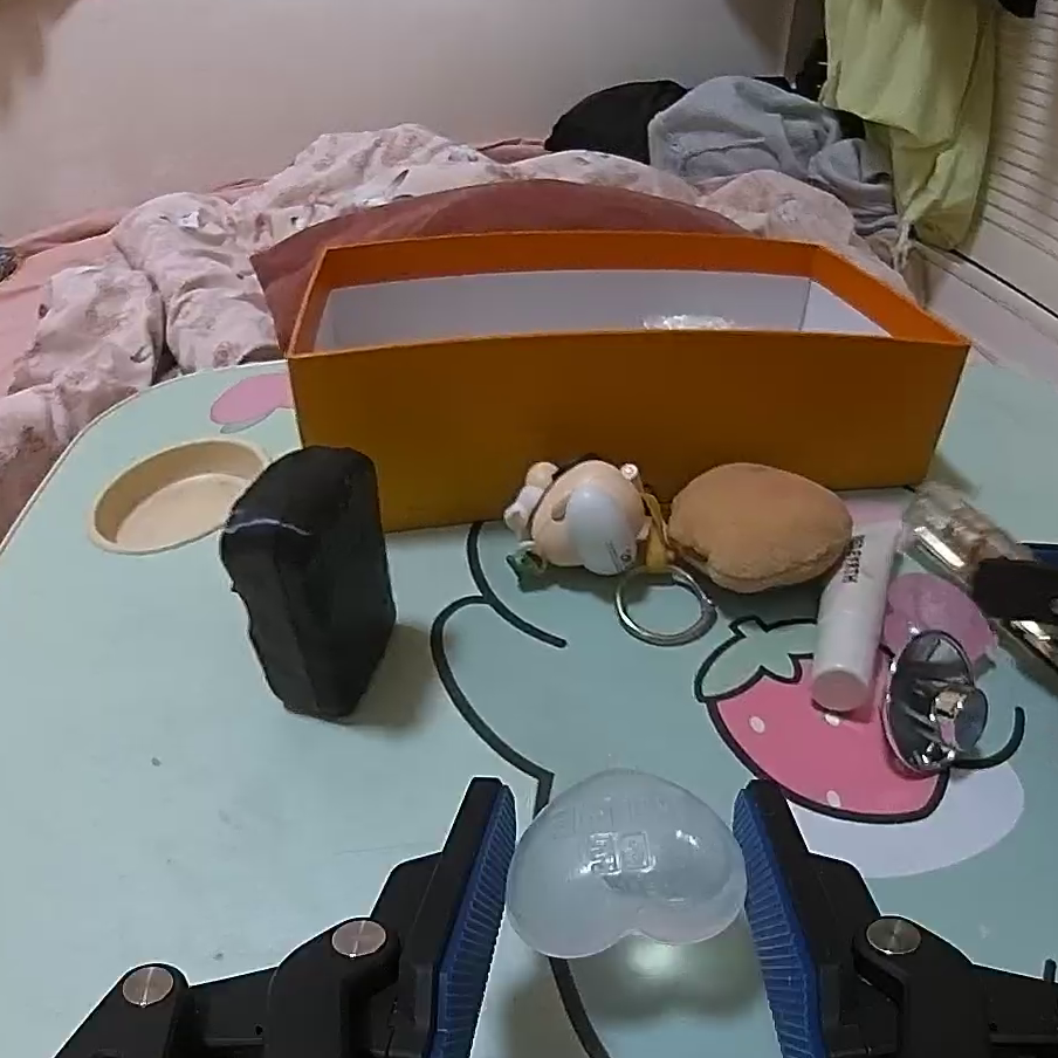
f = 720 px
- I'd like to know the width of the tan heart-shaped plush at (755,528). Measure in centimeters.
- 5.2 cm
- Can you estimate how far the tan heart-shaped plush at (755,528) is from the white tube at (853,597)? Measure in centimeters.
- 3.4 cm
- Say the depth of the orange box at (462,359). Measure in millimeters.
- 193 mm
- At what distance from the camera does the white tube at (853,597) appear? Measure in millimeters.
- 198 mm
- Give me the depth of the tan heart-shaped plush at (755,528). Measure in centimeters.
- 19.9 cm
